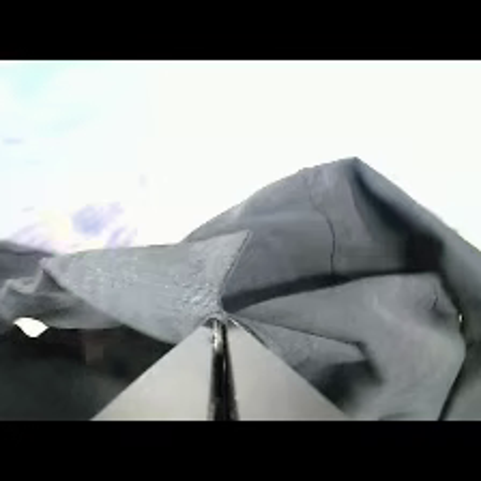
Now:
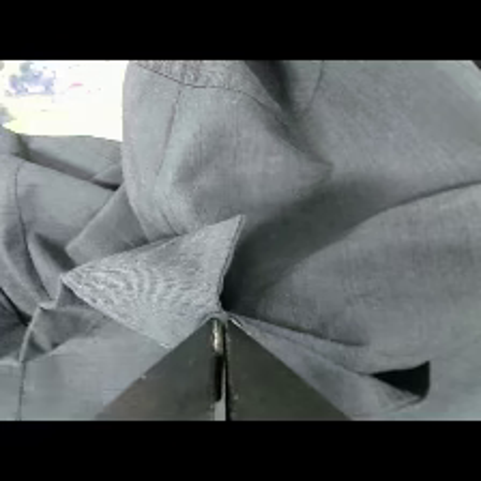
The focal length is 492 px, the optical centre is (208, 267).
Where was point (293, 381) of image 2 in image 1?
on the gripper
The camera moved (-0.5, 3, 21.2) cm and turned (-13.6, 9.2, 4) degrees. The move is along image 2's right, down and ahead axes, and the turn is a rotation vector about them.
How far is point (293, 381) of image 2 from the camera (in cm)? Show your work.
Same point in image 1: it moves with the camera, so can't triangulate
Depth by eye ≈ 14.1 cm
